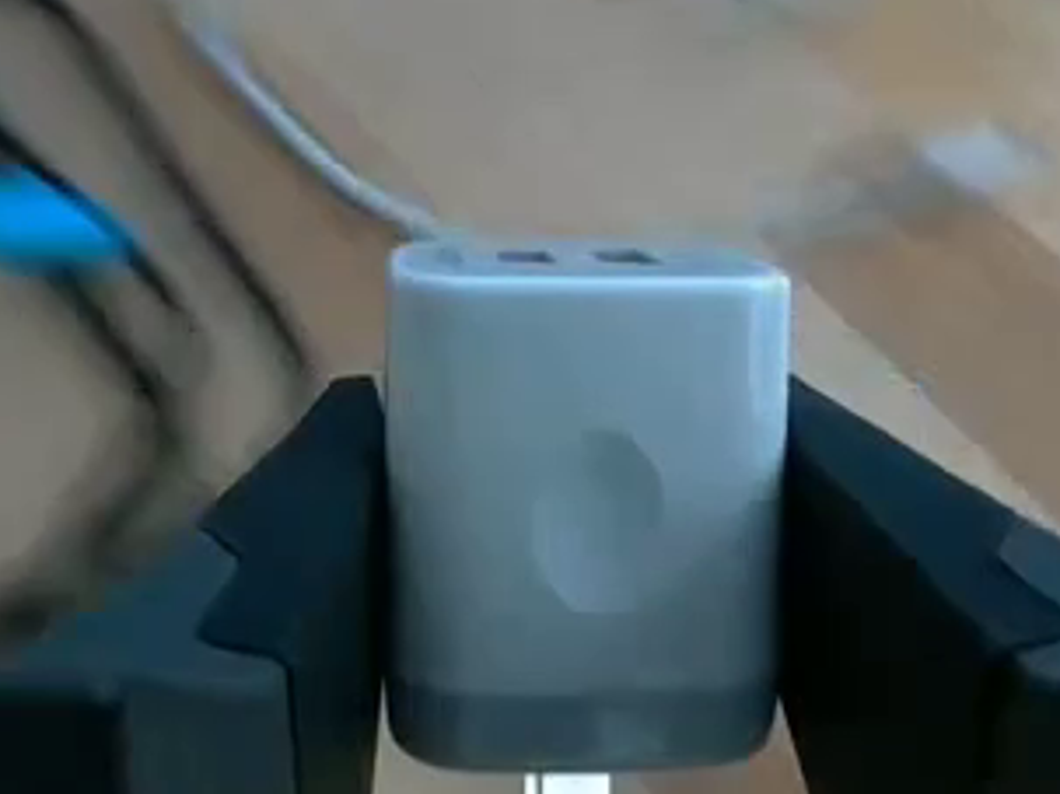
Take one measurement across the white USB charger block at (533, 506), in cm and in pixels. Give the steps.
Actual size ≈ 2.8 cm
Edge pixels: (394, 504), (779, 512)
Size in the image = √((779 - 394)² + (512 - 504)²) = 385 px
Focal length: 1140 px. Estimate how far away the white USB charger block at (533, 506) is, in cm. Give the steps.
Distance = focal length · actual size / size in the image = 1140 · 2.8 / 385 = 8.3 cm
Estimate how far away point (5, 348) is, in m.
0.240
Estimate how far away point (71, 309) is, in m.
0.244
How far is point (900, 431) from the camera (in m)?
0.215
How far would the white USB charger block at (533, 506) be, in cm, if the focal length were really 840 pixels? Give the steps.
Distance = focal length · actual size / size in the image = 840 · 2.8 / 385 = 6.1 cm
